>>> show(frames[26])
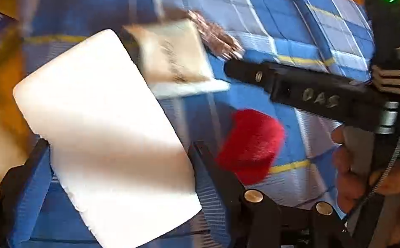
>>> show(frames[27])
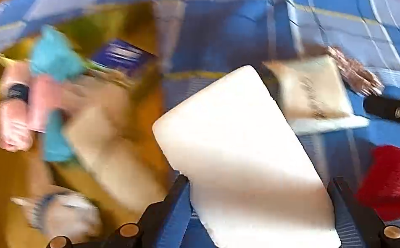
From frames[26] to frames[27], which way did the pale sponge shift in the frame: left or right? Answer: right
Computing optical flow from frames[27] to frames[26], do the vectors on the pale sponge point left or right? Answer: left
